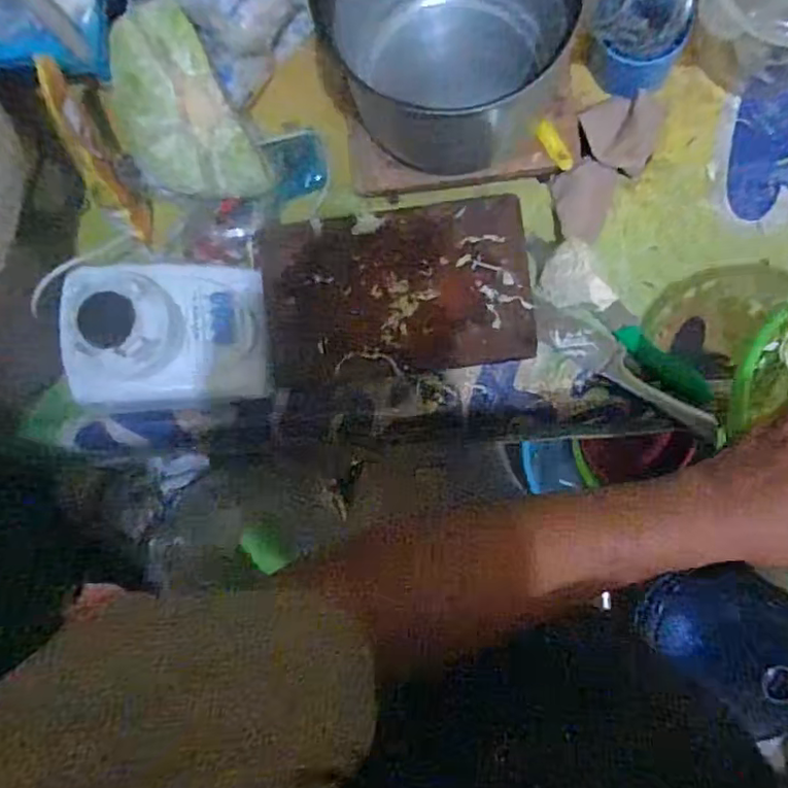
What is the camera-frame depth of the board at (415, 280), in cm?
63.9
